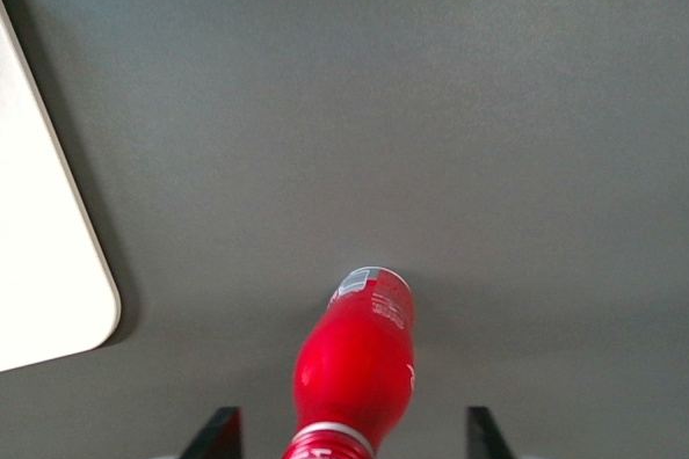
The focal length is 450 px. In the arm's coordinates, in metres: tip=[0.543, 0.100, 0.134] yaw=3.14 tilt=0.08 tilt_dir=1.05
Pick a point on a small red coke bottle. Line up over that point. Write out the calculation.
Small red coke bottle: pixel (354, 373)
Going straight down, the gripper lands at: (348, 420)
Gap right in the image ~ 0.003 m
Gap up in the image ~ 0.019 m
Image right, in the arm's axes = (cos(yaw), sin(yaw)) = (cos(3.14), sin(3.14)) = (-1.000, 0.002)
Image up, in the arm's axes = (-sin(yaw), cos(yaw)) = (-0.002, -1.000)
Move = gap right * image right + gap up * image up = 0.003 * (-1.000, 0.002) + 0.019 * (-0.002, -1.000) = (-0.003, -0.019) m
New position = tip + move = (0.543, 0.100) + (-0.003, -0.019) = (0.540, 0.081) m
Length of the move = sqrt((-0.003)**2 + (-0.019)**2) = 0.019 m
Already lined up (within 0.02 m)? 0.019 < 0.02, so yes
